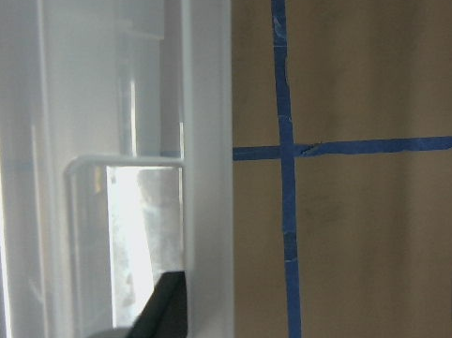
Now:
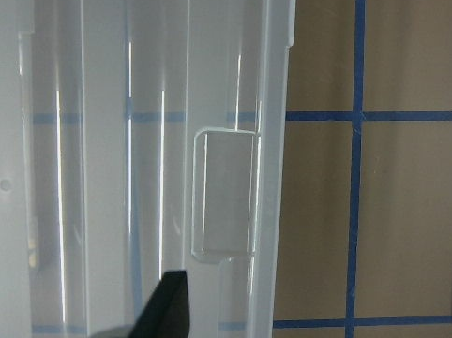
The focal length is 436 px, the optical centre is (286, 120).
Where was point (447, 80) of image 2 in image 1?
out of view
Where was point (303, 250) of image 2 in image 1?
out of view
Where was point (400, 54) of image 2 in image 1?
out of view
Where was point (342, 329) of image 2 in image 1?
out of view
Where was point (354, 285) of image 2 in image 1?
out of view
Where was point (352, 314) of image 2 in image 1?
out of view
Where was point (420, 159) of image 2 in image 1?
out of view
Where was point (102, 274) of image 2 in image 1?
out of view
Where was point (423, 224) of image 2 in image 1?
out of view
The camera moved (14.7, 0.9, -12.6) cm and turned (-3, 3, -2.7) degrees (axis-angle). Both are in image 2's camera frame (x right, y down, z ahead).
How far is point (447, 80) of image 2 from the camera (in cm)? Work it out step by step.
Match in image 1: out of view, so can't triangulate
Depth: about 45.6 cm
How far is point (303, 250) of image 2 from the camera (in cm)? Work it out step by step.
Match in image 1: out of view, so can't triangulate
Depth: about 48.4 cm
